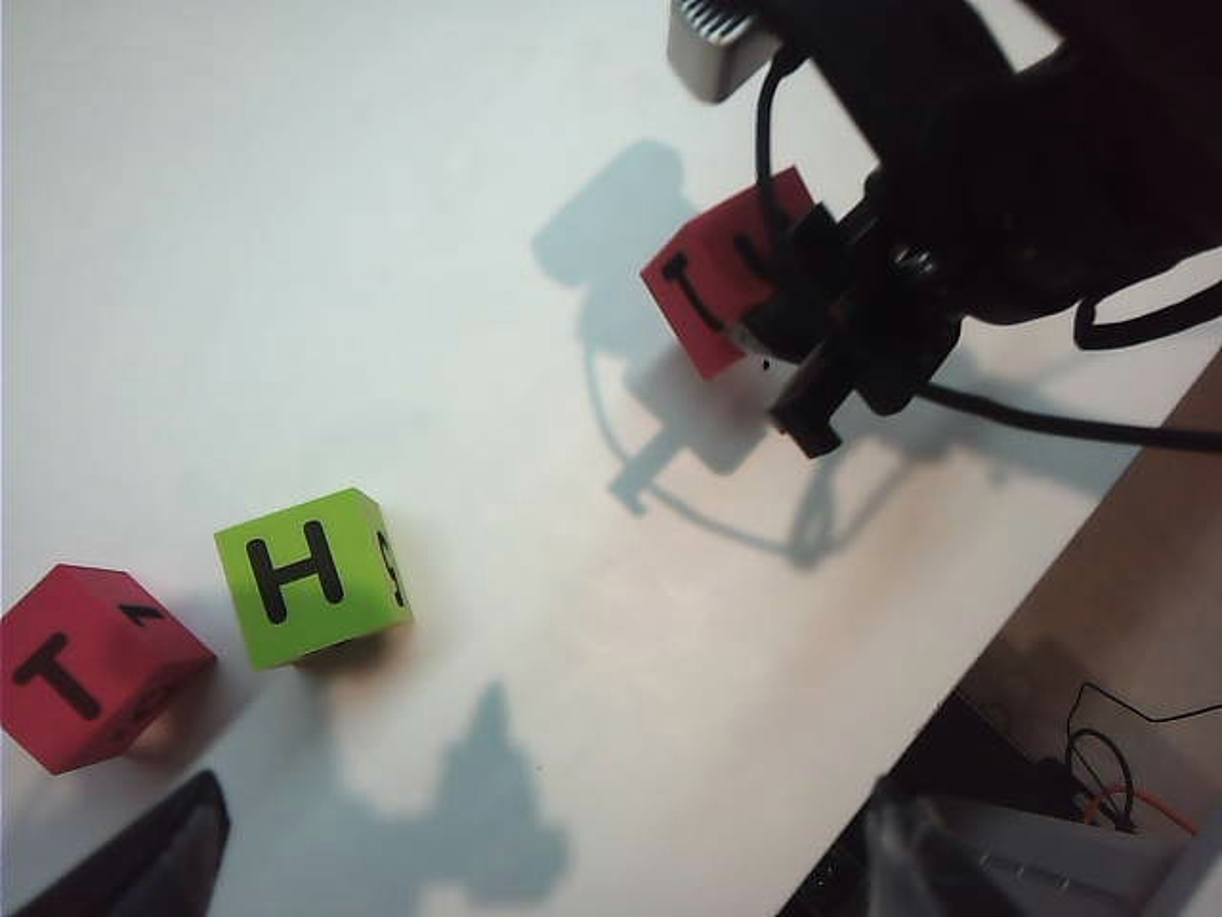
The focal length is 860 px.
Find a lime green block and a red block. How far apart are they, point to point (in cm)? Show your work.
Lime green block: pixel (312, 574), depth ≈ 30.9 cm
Red block: pixel (96, 650), depth ≈ 29.7 cm
Difference in the image plane ≈ 7.3 cm
Depth difference = 30.9 - 29.7 = 1.2 cm
Total distance = √(difference in the image plane² + depth difference²) = √(7.3² + 1.2²) = 7.4 cm
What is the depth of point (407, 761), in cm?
34.7
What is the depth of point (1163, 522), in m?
1.21
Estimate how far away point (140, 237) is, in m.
0.38
